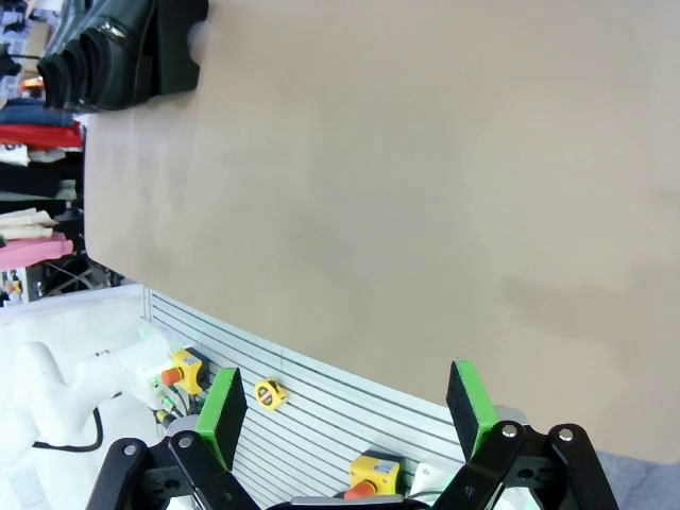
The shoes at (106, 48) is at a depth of 43.8 centimetres.
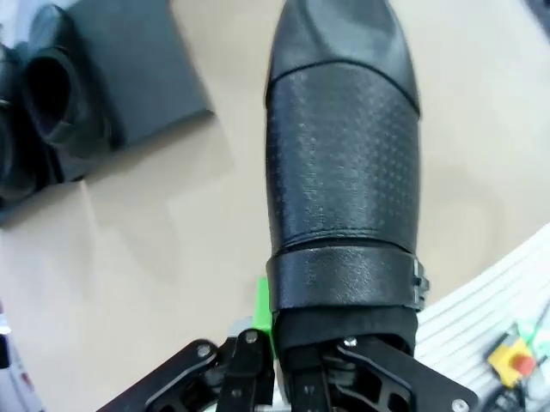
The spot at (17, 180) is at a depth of 28.5 centimetres.
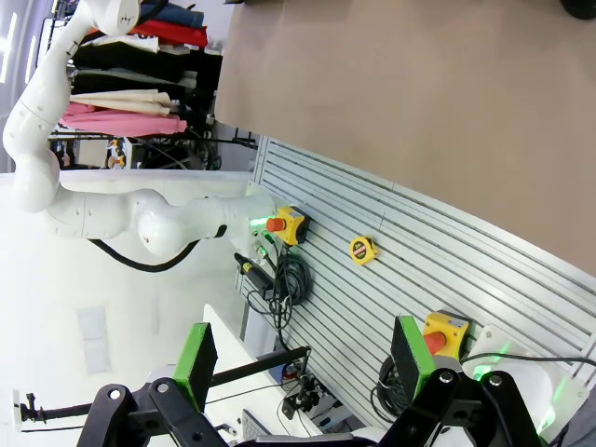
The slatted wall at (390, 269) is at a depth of 69.0 centimetres.
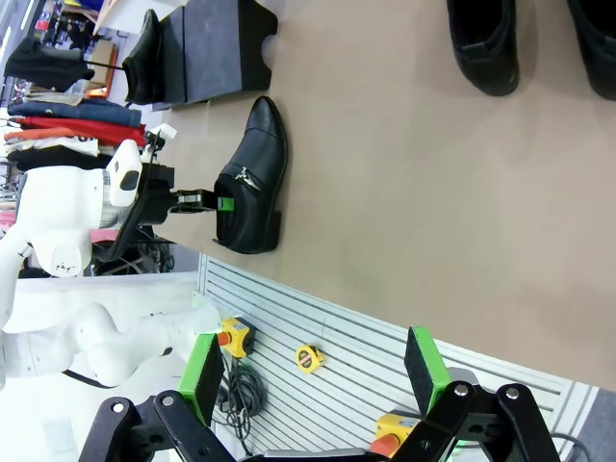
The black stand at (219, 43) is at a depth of 58.8 centimetres.
